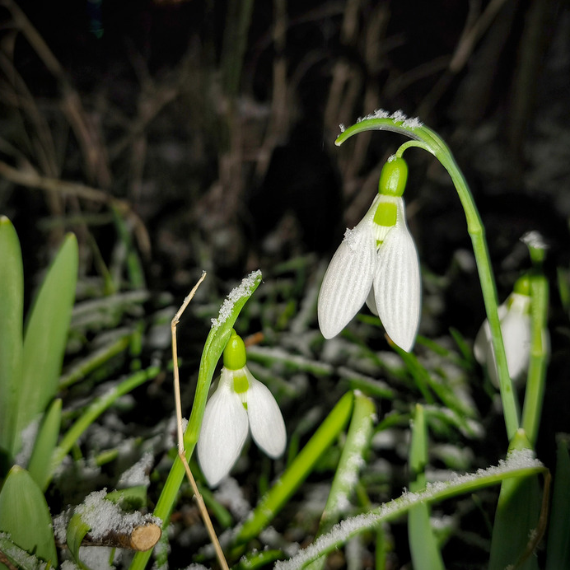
required jaw opening for the white snowdrop petal @ (399, 286)	0.8 centimeters
required jaw opening for the snowdrop flower @ (376, 266)	1.4 centimeters
max dimension of the snowdrop flower @ (376, 266)	3.2 centimeters
